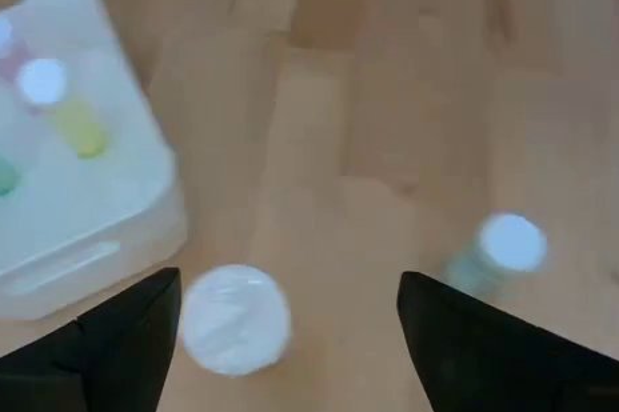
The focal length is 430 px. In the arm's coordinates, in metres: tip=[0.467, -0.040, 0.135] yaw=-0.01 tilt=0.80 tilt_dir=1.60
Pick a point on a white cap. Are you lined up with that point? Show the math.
White cap: pixel (236, 322)
Going straight down, the gripper lands at: (286, 343)
Error right in the picture ≈ -0.020 m
Error up in the picture ≈ 0.009 m
Picture right, in the arm's axes = (cos(yaw), sin(yaw)) = (cos(-0.01), sin(-0.01)) = (1.000, -0.010)
Picture up, in the arm's axes = (-sin(yaw), cos(yaw)) = (0.010, 1.000)
Move = error right × picture right + error up × picture up = -0.020 × (1.000, -0.010) + 0.009 × (0.010, 1.000) = (-0.020, 0.009) m
Target = tip + move = (0.467, -0.040) + (-0.020, 0.009) = (0.447, -0.031) m
Length of the move = √((-0.020)² + 0.009²) = 0.022 m
Lined up (within 0.02 m)? 0.022 ≥ 0.02, so no
